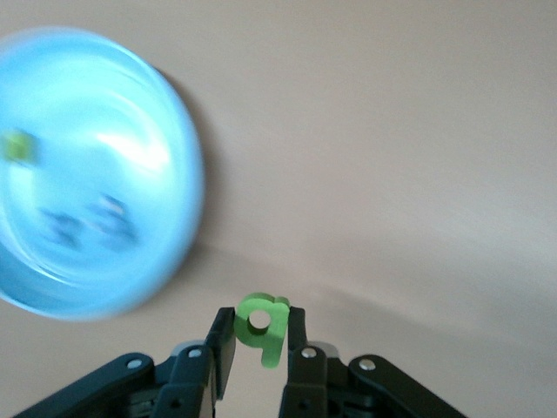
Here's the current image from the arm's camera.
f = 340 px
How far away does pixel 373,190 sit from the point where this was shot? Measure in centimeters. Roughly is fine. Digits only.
23

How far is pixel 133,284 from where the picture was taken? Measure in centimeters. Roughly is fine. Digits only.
24

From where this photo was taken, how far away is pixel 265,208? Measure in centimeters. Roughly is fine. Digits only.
24

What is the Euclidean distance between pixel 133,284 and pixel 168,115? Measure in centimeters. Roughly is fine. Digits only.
12

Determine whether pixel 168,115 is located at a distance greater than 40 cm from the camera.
No.

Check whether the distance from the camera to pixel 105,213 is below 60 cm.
Yes.

